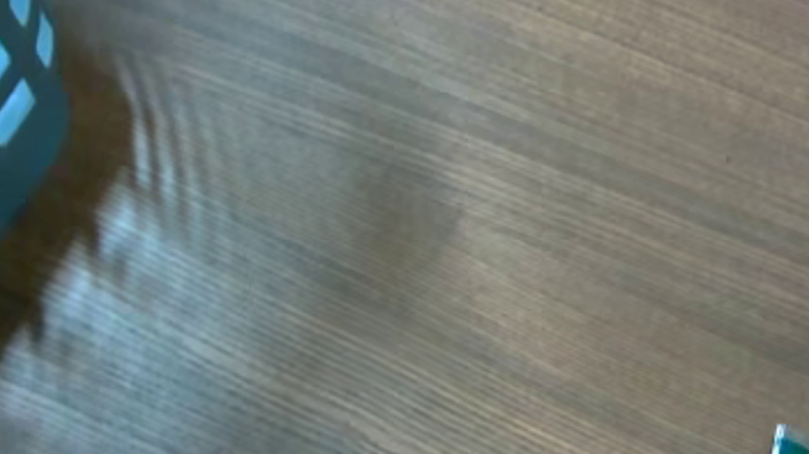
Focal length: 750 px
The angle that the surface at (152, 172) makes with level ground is 0 deg.
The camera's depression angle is 69 deg.
